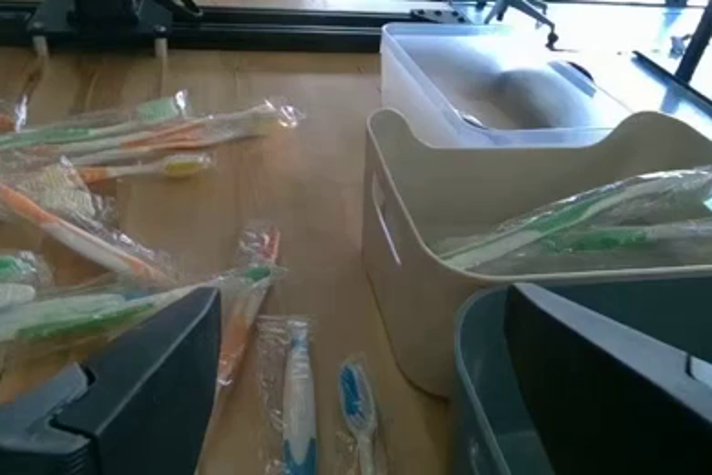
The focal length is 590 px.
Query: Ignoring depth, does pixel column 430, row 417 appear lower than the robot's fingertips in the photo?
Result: yes
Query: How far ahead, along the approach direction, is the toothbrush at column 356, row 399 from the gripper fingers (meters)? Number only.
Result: 0.110
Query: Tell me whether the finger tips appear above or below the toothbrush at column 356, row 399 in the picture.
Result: above
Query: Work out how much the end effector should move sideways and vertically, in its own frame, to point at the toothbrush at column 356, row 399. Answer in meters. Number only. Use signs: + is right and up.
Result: (0.005, -0.109)
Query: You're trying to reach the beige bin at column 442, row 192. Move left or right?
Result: right
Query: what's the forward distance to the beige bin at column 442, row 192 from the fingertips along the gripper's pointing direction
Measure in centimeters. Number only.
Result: 23.9
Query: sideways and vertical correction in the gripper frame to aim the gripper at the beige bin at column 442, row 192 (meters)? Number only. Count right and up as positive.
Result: (0.063, -0.062)
